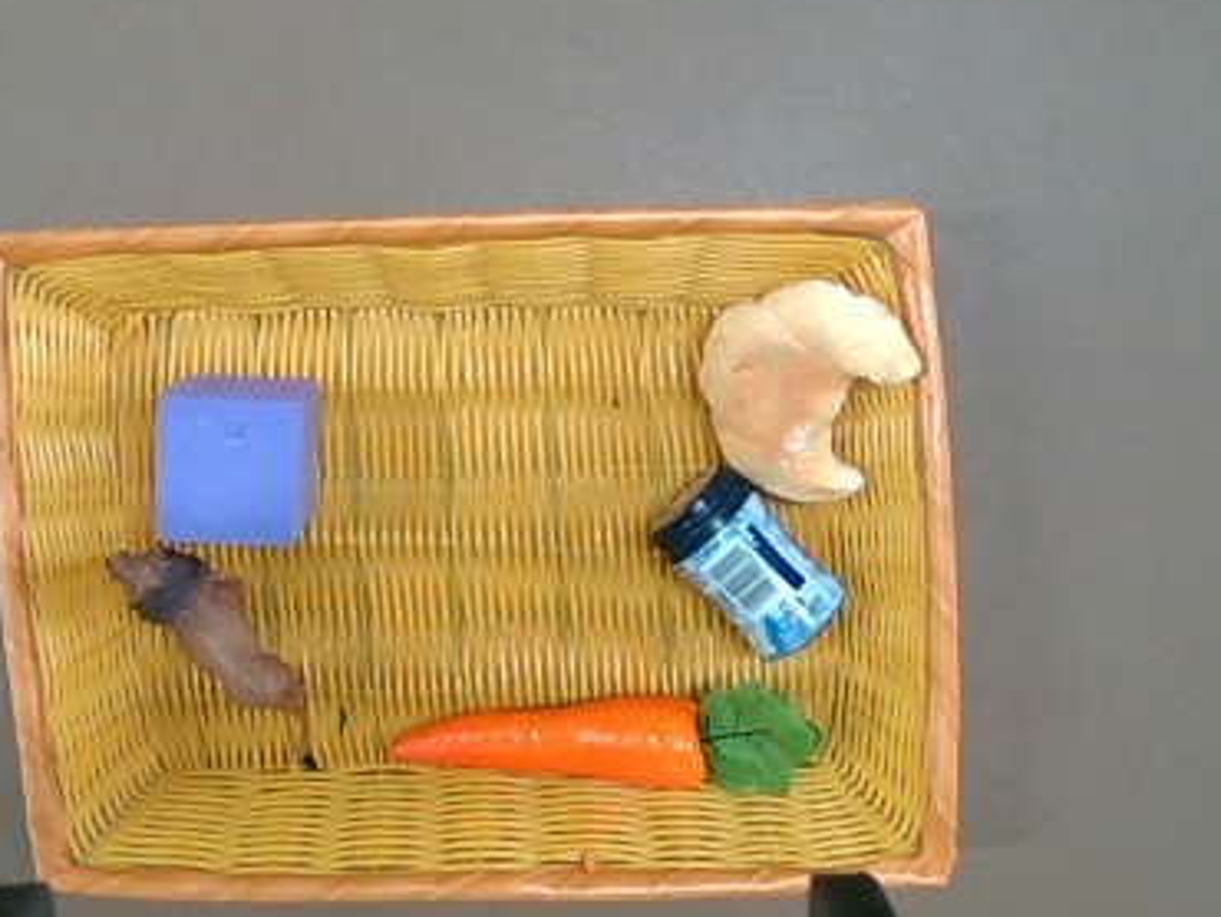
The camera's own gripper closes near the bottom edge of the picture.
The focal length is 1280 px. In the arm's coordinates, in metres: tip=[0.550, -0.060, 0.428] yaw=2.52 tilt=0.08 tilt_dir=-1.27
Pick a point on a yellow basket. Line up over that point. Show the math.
Yellow basket: at (453, 882)
Going straight down, the gripper lands at: (551, 499)
Offset right in the image ≈ -0.041 m
Offset up in the image ≈ -0.155 m
Image right, in the arm's axes = (cos(yaw), sin(yaw)) = (cos(2.52), sin(2.52)) = (-0.813, 0.582)
Image up, in the arm's axes = (-sin(yaw), cos(yaw)) = (-0.582, -0.813)
Move = offset right × image right + offset up × image up = -0.041 × (-0.813, 0.582) + (-0.155) × (-0.582, -0.813) = (0.124, 0.102) m
New position = tip + move = (0.550, -0.060) + (0.124, 0.102) = (0.674, 0.042) m
Length of the move = √(0.124² + 0.102²) = 0.161 m
Already lined up (within 0.02 m)? 0.161 ≥ 0.02, so no
